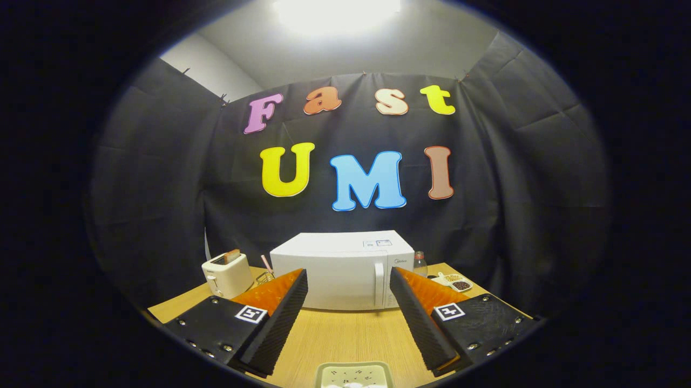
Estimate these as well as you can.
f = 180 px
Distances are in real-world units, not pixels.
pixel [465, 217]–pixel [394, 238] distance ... 47.4 centimeters
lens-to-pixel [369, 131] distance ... 82.6 centimeters
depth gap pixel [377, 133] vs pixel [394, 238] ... 27.6 centimeters
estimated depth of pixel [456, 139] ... 76.6 centimeters
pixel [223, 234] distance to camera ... 85.2 centimeters
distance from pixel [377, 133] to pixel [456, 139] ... 43.1 centimeters
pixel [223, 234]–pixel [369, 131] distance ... 107.3 centimeters
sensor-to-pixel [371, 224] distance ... 81.0 centimeters
